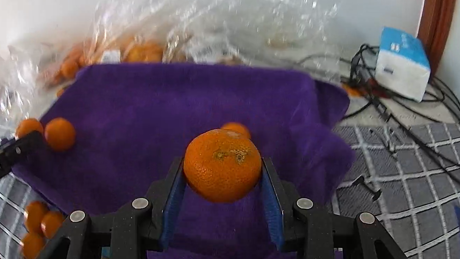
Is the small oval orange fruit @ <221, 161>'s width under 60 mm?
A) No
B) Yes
B
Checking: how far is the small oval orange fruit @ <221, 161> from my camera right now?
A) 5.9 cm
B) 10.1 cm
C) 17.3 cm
B
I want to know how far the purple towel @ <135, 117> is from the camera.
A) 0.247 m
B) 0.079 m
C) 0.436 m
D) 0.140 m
A
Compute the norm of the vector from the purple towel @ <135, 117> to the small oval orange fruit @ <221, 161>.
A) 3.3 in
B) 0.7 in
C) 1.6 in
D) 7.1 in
D
